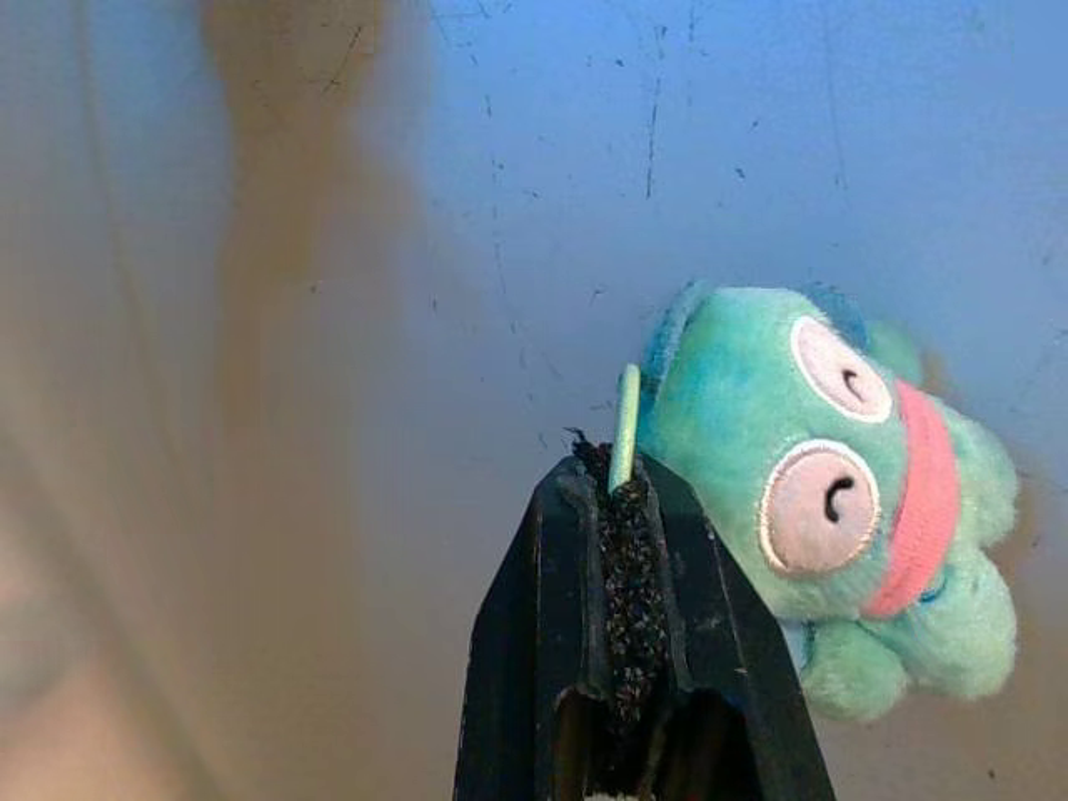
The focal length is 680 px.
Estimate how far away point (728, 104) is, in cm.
16.3
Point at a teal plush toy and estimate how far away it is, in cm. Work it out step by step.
Location: (858, 499)
Opposite edges: (716, 290), (986, 694)
Apparent size = sqrt((986 - 716)^2 + (694 - 290)^2) = 486 px
Actual size: about 8.5 cm
Depth = focal length * actual size / apparent size = 680 * 8.5 / 486 = 11.9 cm
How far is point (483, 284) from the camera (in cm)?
21.9
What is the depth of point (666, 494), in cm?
9.3
